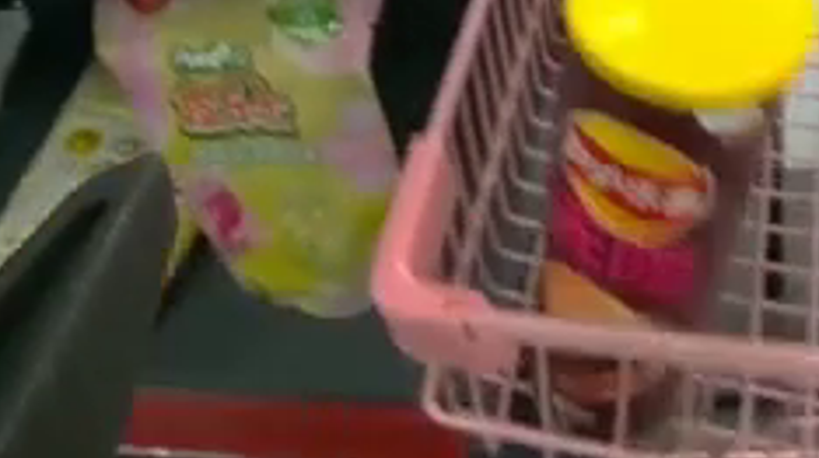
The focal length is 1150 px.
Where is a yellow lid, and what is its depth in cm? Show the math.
Pixel: (691, 12)
Opposite edges: (568, 15), (817, 15)
Apparent size = 817 - 568 = 249 px
True size ~ 6.6 cm
Distance = focal length * true size / apparent size = 1150 * 6.6 / 249 = 30.5 cm
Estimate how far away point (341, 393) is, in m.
0.615
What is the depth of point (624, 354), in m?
0.353
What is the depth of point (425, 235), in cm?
38.5
